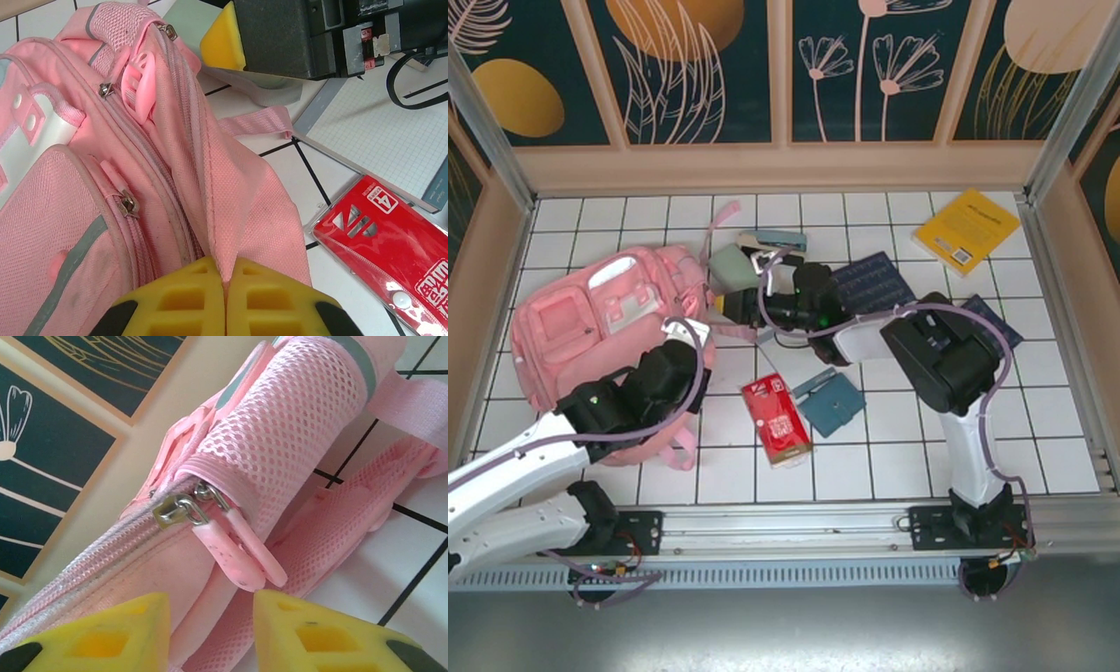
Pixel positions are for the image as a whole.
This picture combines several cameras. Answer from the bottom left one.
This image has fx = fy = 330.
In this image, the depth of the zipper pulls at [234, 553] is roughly 135 millimeters.
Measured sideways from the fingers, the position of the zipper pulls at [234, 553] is 10 millimeters right.
